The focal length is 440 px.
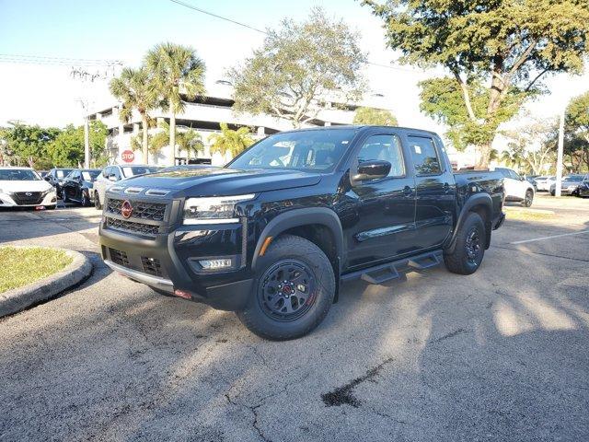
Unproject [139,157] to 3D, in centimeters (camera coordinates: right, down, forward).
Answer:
(-1879, -775, 5353)

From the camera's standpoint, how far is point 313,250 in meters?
3.75

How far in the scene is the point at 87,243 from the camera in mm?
8219

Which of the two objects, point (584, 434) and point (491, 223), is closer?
point (584, 434)

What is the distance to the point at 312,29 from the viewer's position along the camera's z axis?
2583 centimetres

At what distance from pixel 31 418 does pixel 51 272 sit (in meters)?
3.11

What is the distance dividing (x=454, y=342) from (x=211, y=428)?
7.28 feet

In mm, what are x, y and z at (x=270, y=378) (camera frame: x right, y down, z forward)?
(-172, 1108, 3121)

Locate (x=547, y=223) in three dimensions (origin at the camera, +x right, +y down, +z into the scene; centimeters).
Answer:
(739, 7, 1292)

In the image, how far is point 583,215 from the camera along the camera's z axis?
15758mm

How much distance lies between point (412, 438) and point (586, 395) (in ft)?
4.49

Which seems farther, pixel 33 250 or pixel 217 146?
pixel 217 146

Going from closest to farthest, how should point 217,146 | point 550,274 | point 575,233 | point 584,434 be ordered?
1. point 584,434
2. point 550,274
3. point 575,233
4. point 217,146

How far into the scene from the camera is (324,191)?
3869 millimetres

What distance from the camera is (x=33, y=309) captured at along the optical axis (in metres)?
4.45

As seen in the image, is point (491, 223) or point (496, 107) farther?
point (496, 107)

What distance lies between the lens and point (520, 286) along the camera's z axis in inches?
221

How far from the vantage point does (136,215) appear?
11.8 feet

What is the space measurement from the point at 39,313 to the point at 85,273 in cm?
132

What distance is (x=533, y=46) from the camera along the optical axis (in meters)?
14.2

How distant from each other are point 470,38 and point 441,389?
13638 mm

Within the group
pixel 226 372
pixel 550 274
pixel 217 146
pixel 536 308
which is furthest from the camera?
pixel 217 146

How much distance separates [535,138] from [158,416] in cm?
5866
